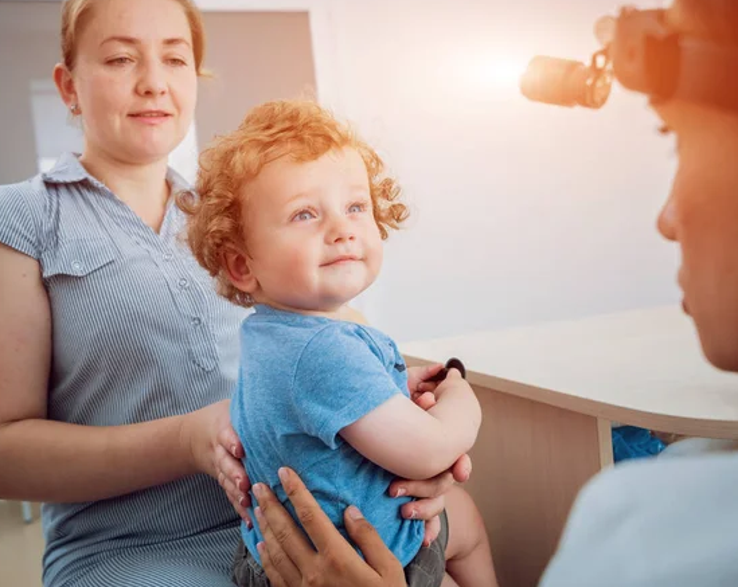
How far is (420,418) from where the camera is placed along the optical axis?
0.54m

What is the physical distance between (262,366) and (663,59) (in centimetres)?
40

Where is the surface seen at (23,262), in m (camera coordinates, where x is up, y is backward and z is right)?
(0.03, -0.70, -0.32)

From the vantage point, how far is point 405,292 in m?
1.74

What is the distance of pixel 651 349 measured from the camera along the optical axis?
0.87 metres

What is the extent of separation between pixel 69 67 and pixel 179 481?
0.45 m

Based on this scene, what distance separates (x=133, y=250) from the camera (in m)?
0.76

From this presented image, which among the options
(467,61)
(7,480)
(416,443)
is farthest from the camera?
(467,61)

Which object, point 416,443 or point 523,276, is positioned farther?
point 523,276

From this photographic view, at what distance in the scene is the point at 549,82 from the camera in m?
0.34

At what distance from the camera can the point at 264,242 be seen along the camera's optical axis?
0.58 metres

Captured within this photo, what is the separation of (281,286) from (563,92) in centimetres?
31

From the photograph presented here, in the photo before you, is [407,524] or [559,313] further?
[559,313]

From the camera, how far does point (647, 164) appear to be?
1.66 m

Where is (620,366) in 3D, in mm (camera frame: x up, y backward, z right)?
(-76, -798, 263)

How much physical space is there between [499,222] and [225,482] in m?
1.33

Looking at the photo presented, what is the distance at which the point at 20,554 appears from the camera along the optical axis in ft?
4.39

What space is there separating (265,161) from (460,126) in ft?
4.03

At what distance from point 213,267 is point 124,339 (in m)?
0.15

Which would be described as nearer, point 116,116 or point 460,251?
point 116,116

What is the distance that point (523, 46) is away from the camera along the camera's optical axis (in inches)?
64.5

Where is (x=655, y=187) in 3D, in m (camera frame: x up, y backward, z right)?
(0.23, -1.67, 0.63)

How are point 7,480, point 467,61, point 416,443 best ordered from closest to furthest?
1. point 416,443
2. point 7,480
3. point 467,61
